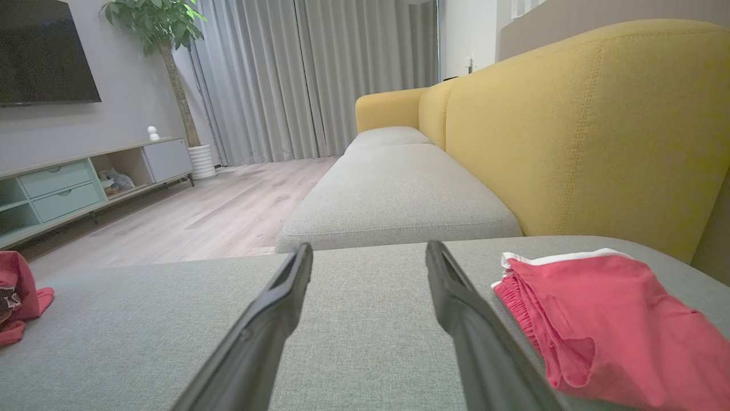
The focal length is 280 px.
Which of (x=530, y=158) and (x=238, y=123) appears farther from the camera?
(x=238, y=123)

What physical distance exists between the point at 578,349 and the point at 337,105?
3.60 m

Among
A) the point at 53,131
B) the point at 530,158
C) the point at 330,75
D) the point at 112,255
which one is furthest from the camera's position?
the point at 330,75

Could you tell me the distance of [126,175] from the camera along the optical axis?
2.31 m

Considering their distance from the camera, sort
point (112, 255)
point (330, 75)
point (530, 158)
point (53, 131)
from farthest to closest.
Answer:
point (330, 75) → point (53, 131) → point (112, 255) → point (530, 158)

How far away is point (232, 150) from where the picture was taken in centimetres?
366.8

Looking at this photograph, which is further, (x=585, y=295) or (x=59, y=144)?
(x=59, y=144)

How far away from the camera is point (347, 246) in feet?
2.03

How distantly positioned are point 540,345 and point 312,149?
3.67m

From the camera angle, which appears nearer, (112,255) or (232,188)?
(112,255)

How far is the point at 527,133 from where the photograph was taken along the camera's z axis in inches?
23.72

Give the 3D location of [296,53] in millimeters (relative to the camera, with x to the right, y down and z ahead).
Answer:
(-797, -2015, 3202)

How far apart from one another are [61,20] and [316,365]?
310.0 centimetres

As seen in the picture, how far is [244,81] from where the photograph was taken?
10.979 feet

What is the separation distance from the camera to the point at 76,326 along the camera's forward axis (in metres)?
0.32

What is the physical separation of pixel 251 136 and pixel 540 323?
393.3 centimetres

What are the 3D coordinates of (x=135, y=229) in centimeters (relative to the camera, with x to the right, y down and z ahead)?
(-151.1, 0.3, 181.3)

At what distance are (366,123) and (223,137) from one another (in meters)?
2.06

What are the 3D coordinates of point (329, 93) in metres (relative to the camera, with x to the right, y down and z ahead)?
(-0.426, -1.608, 3.347)

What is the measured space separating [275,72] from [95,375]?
3.72 m

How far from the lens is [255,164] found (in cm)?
363.9

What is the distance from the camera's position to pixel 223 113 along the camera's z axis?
3503mm

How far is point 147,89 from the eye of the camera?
8.782ft
